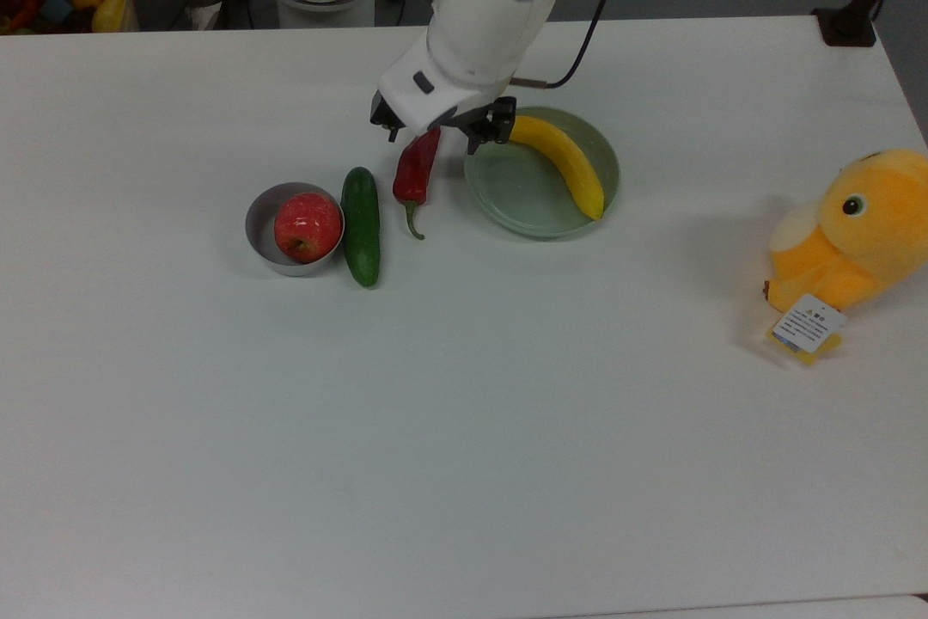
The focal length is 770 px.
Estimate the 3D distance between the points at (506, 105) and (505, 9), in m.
0.23
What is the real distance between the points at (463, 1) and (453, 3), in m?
0.01
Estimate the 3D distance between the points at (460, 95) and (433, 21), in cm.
6.6
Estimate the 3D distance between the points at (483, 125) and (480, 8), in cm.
26.9
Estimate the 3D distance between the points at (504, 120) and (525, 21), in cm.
21.0
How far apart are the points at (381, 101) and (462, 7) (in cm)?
20.5
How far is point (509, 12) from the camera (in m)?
0.57
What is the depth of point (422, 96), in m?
0.67
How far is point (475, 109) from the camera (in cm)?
73.1
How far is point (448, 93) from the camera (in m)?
0.67
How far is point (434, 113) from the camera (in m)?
0.67
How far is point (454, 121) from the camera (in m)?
0.75
